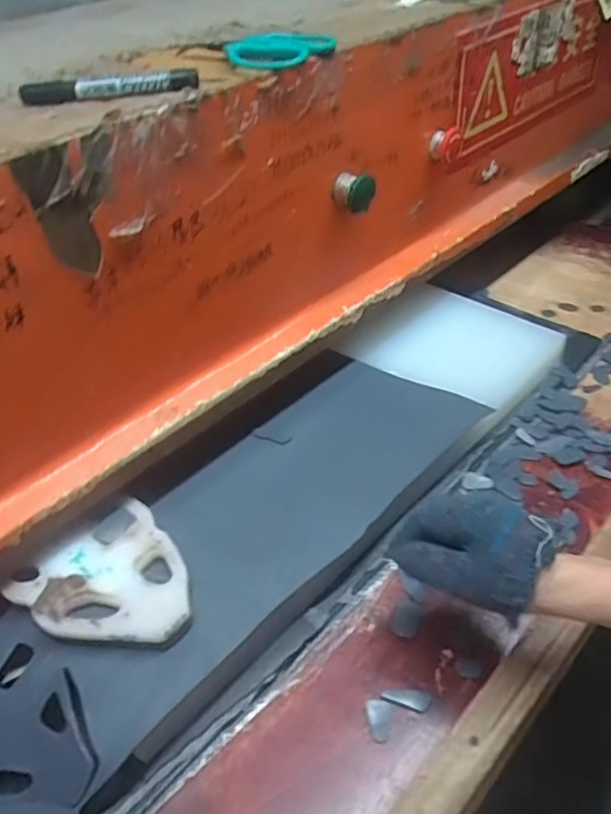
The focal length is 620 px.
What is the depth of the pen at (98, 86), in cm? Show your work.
Edges: (20, 96), (198, 78)
Actual span across the view ≈ 13.2 cm
Span in pixels = √((198 − 20)² + (96 − 78)²) = 179 px
Depth = focal length × actual span ÷ span in pixels = 620 × 13.2 ÷ 179 = 45.7 cm
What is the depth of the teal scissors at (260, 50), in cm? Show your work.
Edges: (200, 46), (336, 46)
Actual span across the view ≈ 11.6 cm
Span in pixels = 336 − 200 = 136 px
Depth = focal length × actual span ÷ span in pixels = 620 × 11.6 ÷ 136 = 52.9 cm
